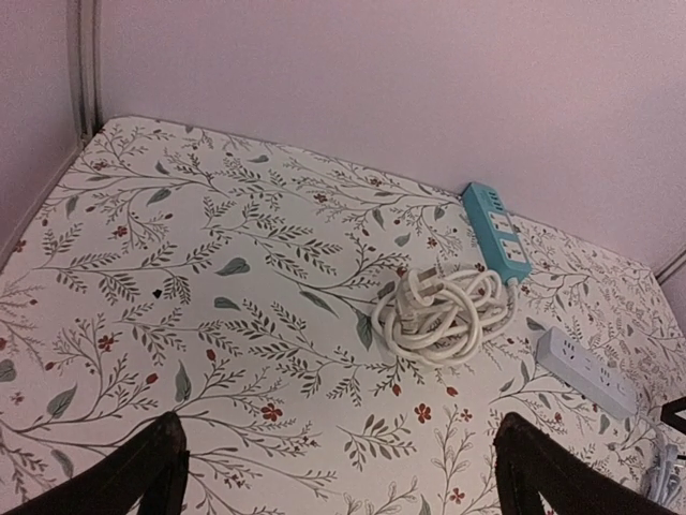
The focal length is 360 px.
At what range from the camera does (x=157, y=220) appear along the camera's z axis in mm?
326

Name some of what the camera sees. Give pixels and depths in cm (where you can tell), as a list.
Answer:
- teal power strip [496, 227]: 44.8 cm
- white coiled cord [445, 312]

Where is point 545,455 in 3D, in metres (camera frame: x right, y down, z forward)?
(0.048, 0.048, 0.067)

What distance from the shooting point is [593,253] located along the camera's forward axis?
1.889 feet

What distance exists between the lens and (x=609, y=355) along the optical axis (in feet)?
1.351

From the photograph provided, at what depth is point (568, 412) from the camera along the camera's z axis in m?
0.329

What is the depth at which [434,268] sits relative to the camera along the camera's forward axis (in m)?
0.404

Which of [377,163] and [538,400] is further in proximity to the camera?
[377,163]

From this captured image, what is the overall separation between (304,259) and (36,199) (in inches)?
12.19

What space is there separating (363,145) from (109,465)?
0.457 m

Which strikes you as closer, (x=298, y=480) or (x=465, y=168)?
(x=298, y=480)

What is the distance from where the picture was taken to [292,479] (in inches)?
8.76

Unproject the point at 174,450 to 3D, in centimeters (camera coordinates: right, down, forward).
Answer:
(-4.6, 5.5, 8.4)

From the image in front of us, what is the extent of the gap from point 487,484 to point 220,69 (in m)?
0.513

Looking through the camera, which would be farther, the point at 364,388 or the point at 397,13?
the point at 397,13

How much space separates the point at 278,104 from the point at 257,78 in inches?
1.68

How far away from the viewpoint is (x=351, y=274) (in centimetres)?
36.1

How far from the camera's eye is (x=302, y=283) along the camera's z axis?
0.336 m
